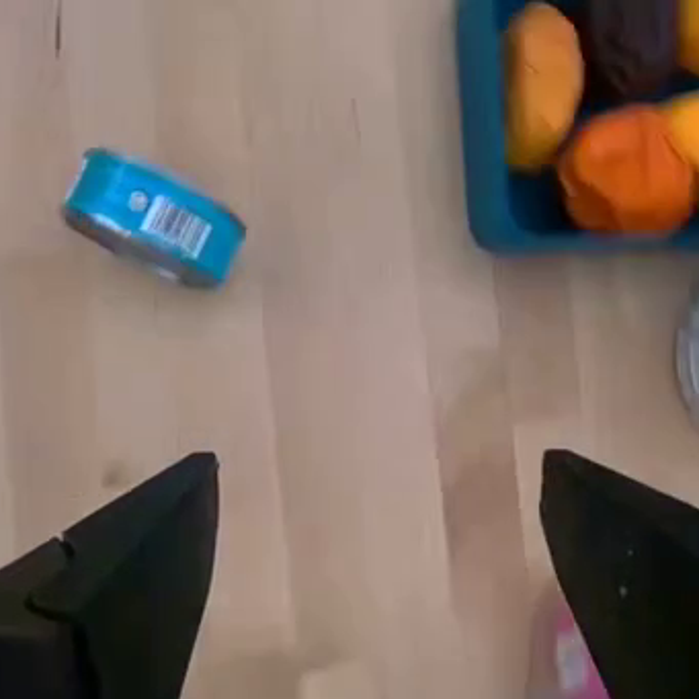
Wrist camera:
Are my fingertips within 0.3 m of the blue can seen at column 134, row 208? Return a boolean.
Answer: true
